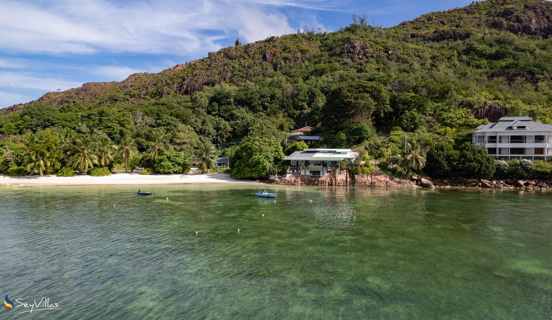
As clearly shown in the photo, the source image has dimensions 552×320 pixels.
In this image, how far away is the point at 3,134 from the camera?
72.8m

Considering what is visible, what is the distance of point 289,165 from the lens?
61.2 m

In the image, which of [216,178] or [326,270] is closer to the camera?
[326,270]

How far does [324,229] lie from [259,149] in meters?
34.9

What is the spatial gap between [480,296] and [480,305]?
42.4 inches

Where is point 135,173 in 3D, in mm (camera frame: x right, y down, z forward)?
(-34045, 3280, 67188)

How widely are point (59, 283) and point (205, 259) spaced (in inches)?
320

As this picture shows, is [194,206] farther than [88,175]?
No

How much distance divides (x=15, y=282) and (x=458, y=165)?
60.5 m

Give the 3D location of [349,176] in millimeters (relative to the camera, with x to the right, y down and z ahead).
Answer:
(14621, 3269, 55344)

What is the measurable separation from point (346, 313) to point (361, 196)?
31.9 metres

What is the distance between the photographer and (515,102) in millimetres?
65312

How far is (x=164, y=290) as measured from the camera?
15023mm

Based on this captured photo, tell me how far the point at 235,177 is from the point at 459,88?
217 ft

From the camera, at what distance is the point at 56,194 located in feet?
143

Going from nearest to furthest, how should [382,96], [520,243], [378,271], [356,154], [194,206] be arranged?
1. [378,271]
2. [520,243]
3. [194,206]
4. [356,154]
5. [382,96]

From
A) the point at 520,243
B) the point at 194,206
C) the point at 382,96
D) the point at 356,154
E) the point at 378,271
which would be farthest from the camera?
the point at 382,96

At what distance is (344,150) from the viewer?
59844 millimetres

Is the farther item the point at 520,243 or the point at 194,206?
the point at 194,206

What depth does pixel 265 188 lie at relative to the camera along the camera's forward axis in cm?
4812

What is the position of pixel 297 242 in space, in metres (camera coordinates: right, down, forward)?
(1.77, 6.66, 22.36)

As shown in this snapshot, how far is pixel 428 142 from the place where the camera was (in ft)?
193

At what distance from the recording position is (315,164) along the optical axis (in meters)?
57.7
